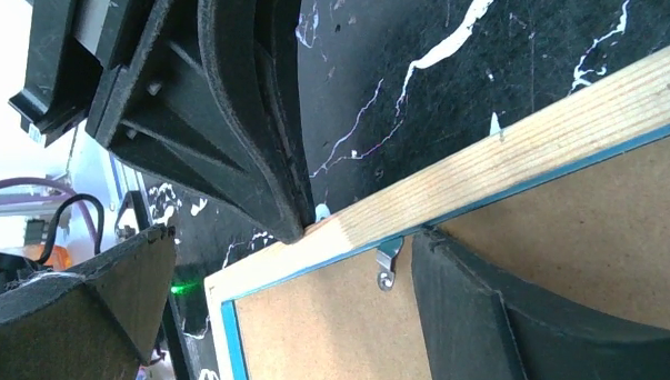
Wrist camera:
Check: the surface at column 21, row 206 nearer than 98 cm to camera? yes
Tell me which of the surface at column 478, row 275 and the surface at column 380, row 279 is more distant from the lens. surface at column 380, row 279
What is the distance between the camera and the surface at column 307, row 269, in centimetres? 19.7
Quick check: how far is the surface at column 478, row 275 from the surface at column 69, row 168, in centimetres? 67.3
Which has the larger distance to the camera, the surface at column 369, row 316 or the surface at column 69, row 168? surface at column 69, row 168
distance from camera to the surface at column 352, row 220, in centimetres? 16.8
